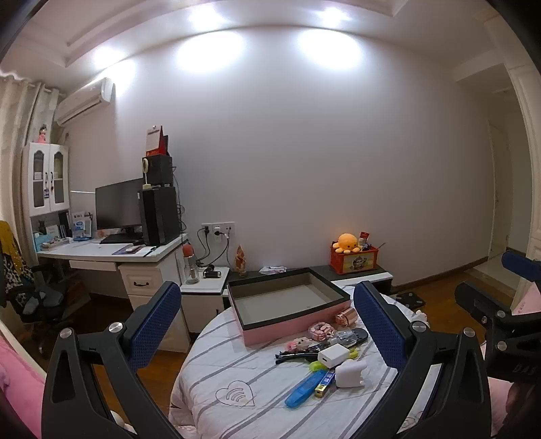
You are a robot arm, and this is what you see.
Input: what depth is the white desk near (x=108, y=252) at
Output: roughly 104.8cm
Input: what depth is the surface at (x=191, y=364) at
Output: roughly 33.0cm
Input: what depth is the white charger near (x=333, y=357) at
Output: roughly 29.7cm
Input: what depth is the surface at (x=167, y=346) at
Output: roughly 110.1cm
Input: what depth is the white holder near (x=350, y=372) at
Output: roughly 25.4cm
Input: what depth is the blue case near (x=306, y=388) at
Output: roughly 25.9cm
